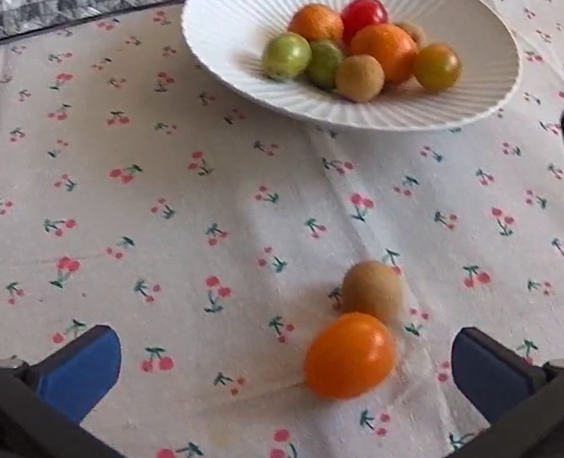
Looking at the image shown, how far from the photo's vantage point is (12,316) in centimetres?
22.8

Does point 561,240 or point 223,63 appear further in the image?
point 223,63

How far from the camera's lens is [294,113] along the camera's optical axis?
0.248 m

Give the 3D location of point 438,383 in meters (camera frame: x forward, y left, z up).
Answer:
(0.212, -0.067, -0.066)

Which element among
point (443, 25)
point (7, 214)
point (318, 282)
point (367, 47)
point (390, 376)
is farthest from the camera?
point (443, 25)

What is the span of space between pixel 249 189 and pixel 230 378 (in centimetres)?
10.3

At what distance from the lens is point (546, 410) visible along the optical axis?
0.076m

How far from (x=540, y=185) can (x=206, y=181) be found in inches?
7.53

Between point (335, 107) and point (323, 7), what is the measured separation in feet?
0.278

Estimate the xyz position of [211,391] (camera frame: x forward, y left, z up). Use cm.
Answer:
(21.2, 2.9, -6.8)

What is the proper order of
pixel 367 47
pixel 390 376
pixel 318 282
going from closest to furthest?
pixel 390 376 → pixel 318 282 → pixel 367 47

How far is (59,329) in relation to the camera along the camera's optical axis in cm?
22.6

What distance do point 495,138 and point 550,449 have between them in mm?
270

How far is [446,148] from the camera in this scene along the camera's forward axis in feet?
0.986

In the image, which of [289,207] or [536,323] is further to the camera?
[289,207]

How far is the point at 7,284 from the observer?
239mm

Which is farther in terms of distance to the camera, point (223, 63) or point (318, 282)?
point (223, 63)

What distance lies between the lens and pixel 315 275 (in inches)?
9.66

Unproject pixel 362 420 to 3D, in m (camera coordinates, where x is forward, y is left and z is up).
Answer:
(0.204, -0.033, -0.078)

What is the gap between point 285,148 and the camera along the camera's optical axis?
29.5cm

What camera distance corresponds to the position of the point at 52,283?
24.1cm

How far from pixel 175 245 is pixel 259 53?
0.454 feet

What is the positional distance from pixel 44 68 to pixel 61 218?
14.7 centimetres
